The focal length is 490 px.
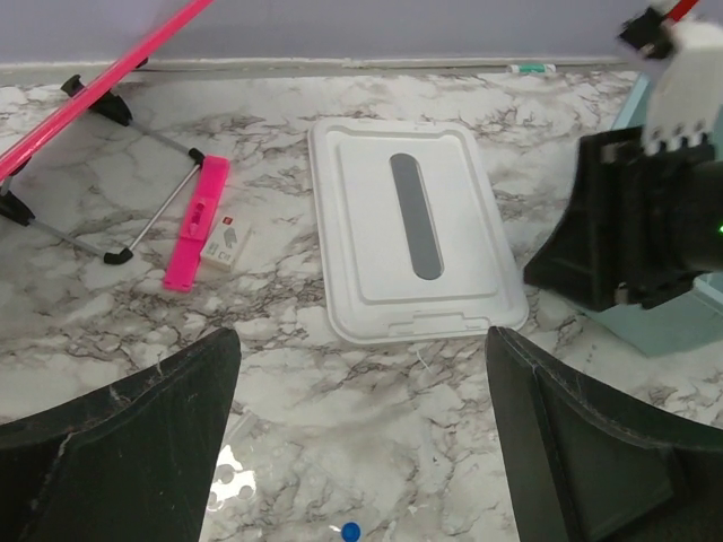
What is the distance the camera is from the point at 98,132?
54.5cm

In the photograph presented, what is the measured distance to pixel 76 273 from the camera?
46.4 centimetres

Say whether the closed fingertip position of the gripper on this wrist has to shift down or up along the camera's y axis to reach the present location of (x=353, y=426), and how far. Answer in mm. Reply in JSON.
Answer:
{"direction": "down", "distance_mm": 119}

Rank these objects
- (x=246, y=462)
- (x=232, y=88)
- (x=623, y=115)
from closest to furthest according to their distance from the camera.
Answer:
(x=246, y=462)
(x=623, y=115)
(x=232, y=88)

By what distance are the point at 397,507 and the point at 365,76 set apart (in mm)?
533

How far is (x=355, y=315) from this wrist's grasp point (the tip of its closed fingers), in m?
0.33

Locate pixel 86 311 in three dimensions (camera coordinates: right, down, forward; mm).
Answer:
(-246, 36, 449)

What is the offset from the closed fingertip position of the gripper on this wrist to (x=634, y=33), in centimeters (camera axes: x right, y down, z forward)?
(13.8, -14.2, 9.1)

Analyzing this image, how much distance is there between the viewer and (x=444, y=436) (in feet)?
1.46

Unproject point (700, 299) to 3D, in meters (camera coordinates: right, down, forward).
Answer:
(0.292, 0.025, 0.401)

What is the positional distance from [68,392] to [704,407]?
62.4 cm

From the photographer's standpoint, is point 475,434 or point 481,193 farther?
point 481,193

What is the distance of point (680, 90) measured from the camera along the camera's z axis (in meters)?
0.23

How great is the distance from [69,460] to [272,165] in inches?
20.43

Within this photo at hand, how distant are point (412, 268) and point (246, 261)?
6.66 inches

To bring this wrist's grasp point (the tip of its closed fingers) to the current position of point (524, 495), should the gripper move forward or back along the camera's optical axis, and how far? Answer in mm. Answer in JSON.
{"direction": "back", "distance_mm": 40}

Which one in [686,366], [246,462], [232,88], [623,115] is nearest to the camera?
[246,462]

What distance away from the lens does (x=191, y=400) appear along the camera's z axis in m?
0.11

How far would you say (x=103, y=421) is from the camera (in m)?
0.08

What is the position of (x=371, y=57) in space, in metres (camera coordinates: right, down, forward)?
(0.014, -0.302, 0.691)

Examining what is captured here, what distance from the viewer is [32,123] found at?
53.6cm

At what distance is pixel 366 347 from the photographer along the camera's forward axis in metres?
0.47

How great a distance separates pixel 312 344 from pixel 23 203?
30.4 centimetres

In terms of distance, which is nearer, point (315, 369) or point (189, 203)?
point (315, 369)

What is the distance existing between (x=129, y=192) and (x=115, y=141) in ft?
0.23

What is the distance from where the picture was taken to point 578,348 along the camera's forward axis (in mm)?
515

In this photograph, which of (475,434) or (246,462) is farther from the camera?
(475,434)
